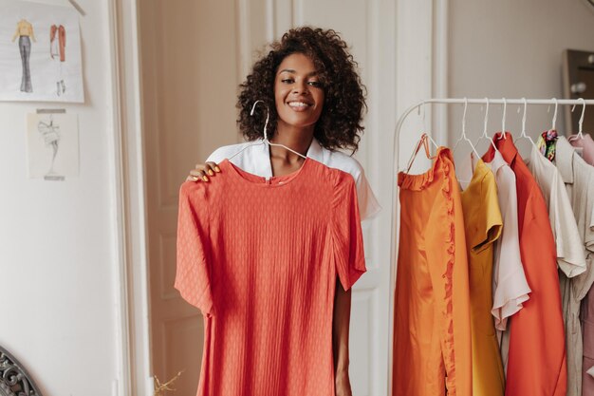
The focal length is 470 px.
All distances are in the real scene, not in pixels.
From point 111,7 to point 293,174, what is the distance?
800 millimetres

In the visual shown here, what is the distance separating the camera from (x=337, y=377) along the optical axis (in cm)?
110

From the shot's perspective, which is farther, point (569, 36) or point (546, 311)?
point (569, 36)

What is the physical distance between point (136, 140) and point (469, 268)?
1048 mm

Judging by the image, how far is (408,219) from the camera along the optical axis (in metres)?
1.36

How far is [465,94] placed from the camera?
209cm

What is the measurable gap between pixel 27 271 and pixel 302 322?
0.85 m

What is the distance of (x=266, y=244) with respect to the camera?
1.06 meters

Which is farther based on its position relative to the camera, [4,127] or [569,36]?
[569,36]

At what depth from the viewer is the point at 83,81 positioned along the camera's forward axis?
1.39 metres

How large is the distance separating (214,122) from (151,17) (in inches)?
17.1

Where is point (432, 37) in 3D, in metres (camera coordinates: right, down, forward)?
(0.56, -0.66, 1.95)

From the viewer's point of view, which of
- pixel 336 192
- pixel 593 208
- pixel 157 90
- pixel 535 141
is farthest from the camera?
pixel 535 141

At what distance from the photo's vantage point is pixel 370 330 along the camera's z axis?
219 centimetres

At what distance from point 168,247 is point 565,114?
193cm

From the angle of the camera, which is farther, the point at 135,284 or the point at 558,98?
the point at 558,98

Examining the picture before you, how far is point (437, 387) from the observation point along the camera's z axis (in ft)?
4.21

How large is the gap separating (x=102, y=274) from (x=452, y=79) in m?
1.59

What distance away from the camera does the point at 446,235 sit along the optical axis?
48.4 inches

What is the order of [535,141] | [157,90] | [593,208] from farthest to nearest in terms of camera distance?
[535,141], [157,90], [593,208]

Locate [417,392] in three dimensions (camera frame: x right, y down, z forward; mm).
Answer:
(342, 553, 1347)

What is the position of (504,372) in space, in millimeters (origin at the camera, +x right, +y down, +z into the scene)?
(592, 499, 1353)

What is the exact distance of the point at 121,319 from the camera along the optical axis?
4.80 ft
